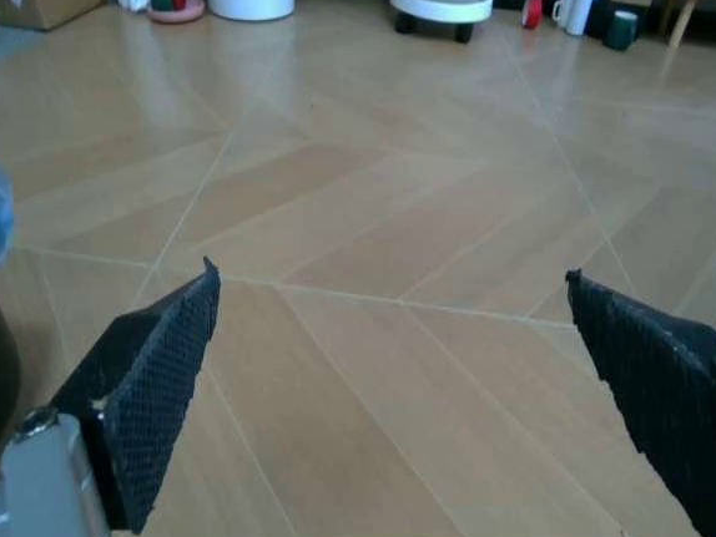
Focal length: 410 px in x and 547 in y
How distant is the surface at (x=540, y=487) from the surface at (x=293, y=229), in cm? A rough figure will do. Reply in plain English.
The vector from the surface at (x=293, y=229) to the surface at (x=540, y=487) has a length of 50 centimetres.
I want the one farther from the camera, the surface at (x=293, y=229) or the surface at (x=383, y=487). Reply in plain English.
Between the surface at (x=293, y=229) and the surface at (x=383, y=487), the object deeper in the scene is the surface at (x=293, y=229).
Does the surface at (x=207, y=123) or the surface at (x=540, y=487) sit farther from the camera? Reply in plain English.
In terms of distance to the camera, between the surface at (x=207, y=123) and the surface at (x=540, y=487) the larger belongs to the surface at (x=207, y=123).
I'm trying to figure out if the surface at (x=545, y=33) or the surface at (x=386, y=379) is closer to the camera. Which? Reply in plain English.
The surface at (x=545, y=33) and the surface at (x=386, y=379) differ in depth, and the closer of them is the surface at (x=386, y=379).
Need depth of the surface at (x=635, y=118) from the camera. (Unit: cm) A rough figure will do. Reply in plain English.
The range from the camera to the surface at (x=635, y=118) is 119 centimetres.
